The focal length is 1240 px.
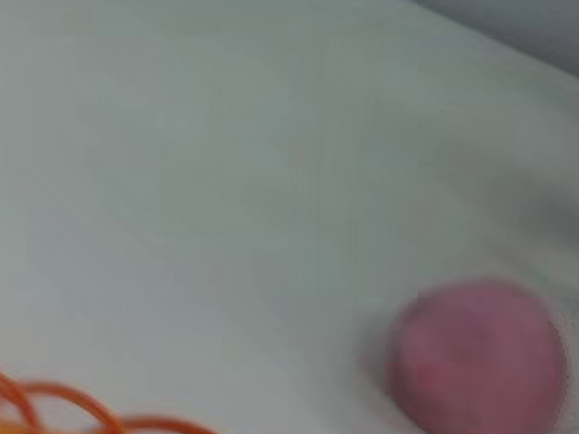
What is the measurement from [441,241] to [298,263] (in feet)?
0.306

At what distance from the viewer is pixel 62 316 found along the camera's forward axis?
1.421 ft

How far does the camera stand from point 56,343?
42.0cm

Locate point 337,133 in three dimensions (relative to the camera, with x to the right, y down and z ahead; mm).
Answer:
(25, -43, 649)

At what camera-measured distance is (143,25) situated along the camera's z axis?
68.2 cm

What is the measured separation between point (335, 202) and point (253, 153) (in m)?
0.046

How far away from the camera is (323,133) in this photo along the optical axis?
0.642 meters

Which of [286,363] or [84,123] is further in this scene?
[84,123]

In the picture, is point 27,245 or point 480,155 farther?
point 480,155

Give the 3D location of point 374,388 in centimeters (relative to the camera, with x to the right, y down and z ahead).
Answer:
(3.0, 6.3, 47.0)

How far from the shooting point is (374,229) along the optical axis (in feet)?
1.891

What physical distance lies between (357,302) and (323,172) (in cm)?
10.7

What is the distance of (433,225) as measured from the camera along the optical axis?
0.600 m

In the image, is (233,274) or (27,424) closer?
(27,424)

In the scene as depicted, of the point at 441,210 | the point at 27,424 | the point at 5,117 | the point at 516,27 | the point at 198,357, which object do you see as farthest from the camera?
the point at 516,27

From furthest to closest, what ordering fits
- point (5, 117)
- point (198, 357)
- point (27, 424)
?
point (5, 117) > point (198, 357) > point (27, 424)

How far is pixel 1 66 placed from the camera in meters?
0.576

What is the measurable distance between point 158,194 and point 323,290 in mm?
81

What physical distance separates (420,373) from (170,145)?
0.178 meters

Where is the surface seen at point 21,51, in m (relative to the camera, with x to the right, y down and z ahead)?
(-0.131, -0.081, 0.597)

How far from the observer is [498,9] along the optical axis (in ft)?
2.882

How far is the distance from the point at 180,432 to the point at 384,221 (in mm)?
233

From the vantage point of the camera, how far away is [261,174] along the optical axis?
580 millimetres
